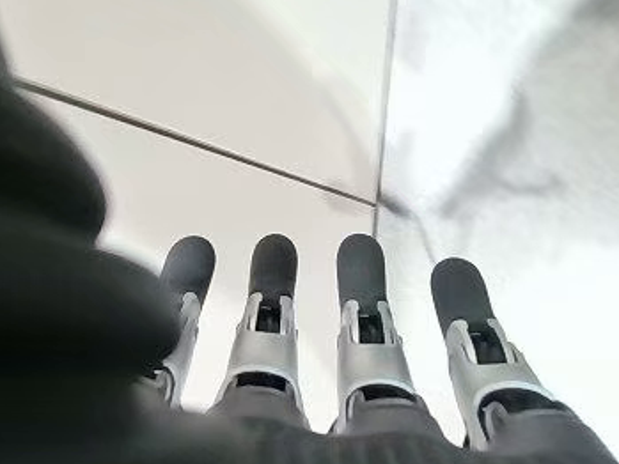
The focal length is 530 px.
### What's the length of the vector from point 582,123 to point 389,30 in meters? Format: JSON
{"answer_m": 0.20}

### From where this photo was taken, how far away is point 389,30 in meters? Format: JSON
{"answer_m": 0.53}

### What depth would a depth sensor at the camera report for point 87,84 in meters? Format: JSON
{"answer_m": 0.18}

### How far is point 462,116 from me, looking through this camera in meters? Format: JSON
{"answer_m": 0.54}

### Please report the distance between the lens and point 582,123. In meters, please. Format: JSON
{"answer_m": 0.51}

